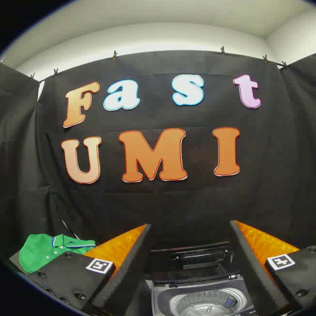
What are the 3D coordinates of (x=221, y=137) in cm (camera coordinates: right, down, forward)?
(37.9, -14.5, 89.9)

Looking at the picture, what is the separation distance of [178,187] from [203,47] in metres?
1.37

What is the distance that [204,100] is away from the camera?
3.071 ft

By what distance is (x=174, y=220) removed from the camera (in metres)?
0.91

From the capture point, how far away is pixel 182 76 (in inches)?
38.14

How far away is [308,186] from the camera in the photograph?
754 millimetres

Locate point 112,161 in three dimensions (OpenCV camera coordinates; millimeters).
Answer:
(-290, 22, 969)

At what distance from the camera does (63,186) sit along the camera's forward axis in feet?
3.58

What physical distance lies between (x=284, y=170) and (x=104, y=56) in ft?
6.05

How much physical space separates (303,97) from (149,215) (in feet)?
5.25

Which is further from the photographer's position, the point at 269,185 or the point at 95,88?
the point at 95,88

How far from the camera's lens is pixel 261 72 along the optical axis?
943 mm

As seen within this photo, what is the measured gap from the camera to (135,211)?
0.96 metres

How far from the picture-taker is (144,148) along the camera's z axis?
3.073ft

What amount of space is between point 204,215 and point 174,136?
22.72 inches

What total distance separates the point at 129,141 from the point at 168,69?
66.2 centimetres

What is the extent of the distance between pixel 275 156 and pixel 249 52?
1.23 m

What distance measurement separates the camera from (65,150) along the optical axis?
1036 mm

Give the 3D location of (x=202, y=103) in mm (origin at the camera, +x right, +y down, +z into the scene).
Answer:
(270, -406, 935)

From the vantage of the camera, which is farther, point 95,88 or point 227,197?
point 95,88
